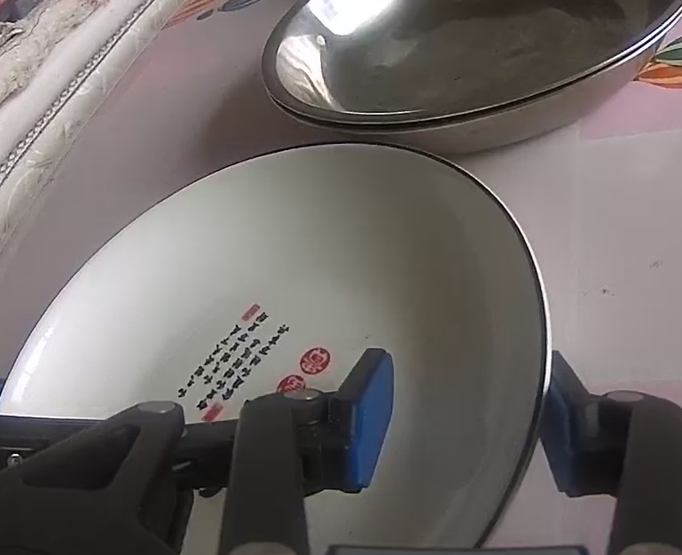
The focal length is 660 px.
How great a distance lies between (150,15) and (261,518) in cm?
71.7

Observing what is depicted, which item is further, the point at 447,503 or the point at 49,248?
the point at 49,248

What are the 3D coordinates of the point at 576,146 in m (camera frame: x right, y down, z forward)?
(0.084, -0.047, 0.225)

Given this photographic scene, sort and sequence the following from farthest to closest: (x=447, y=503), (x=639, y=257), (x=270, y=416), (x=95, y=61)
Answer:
(x=95, y=61) → (x=639, y=257) → (x=447, y=503) → (x=270, y=416)

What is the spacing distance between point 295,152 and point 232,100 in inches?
6.87

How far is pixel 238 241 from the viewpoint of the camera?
211 millimetres

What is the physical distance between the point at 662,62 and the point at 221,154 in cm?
21.1

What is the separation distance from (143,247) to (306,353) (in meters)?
0.070

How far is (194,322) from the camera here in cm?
20.9

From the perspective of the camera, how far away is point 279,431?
90mm

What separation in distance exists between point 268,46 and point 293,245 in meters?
0.138

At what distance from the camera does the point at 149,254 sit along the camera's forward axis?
0.215 meters

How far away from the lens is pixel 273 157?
0.208 m

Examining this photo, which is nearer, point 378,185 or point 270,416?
point 270,416

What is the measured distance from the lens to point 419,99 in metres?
0.279

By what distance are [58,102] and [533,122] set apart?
1.641 ft

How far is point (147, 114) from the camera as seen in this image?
400mm

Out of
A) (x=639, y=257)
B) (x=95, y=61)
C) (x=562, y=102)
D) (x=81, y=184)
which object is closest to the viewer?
(x=639, y=257)

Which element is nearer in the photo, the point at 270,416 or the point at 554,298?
the point at 270,416

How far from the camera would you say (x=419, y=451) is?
0.150m

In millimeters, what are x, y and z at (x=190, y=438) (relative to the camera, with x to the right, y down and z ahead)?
(-23, 24, 96)

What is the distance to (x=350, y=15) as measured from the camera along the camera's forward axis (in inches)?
12.77

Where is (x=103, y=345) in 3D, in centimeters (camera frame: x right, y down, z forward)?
(-7.8, 2.3, 20.7)
